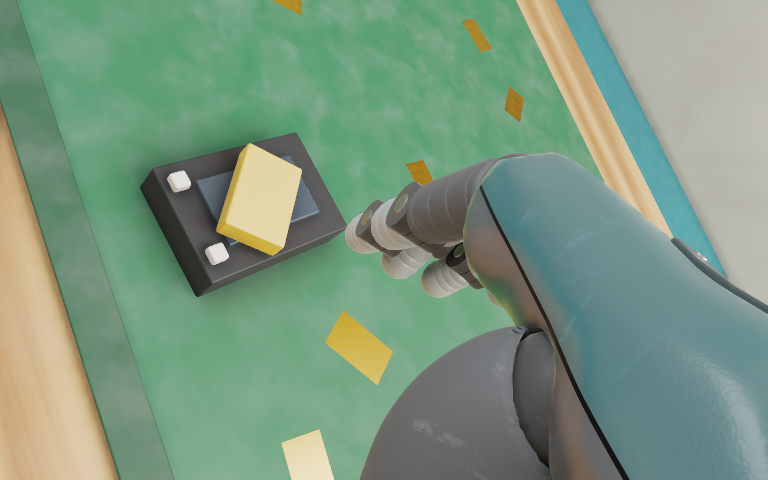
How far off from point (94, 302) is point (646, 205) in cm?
75.2

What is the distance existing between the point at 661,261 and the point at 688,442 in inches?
1.34

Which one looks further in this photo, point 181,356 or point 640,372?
point 181,356

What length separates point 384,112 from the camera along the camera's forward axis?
2.073 feet

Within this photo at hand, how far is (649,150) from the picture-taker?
268.7cm

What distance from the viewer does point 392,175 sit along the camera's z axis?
604 millimetres

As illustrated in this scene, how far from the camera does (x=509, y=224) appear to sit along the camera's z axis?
0.12m

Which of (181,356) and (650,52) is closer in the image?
(181,356)

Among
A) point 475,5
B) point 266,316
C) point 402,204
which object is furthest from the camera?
point 475,5

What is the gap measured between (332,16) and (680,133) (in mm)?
2466

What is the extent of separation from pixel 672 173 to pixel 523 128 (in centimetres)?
224.8

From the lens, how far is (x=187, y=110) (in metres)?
0.49

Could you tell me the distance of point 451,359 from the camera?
10.5cm

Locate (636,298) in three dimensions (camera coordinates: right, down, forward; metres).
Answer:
(0.036, 0.008, 0.089)

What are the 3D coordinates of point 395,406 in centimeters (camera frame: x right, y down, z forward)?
(0.2, 3.0, 11.2)

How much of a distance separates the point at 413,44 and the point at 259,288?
368 millimetres

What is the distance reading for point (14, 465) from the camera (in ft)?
1.14

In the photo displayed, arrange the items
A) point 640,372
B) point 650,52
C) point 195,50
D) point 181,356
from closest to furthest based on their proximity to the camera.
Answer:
point 640,372
point 181,356
point 195,50
point 650,52

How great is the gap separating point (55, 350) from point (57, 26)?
0.24 metres

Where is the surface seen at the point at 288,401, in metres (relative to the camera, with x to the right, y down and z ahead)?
(-0.069, 0.116, 0.452)

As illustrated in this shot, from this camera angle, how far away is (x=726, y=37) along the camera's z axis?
2.51 metres

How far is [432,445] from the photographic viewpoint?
10.0 cm

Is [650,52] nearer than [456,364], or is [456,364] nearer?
[456,364]
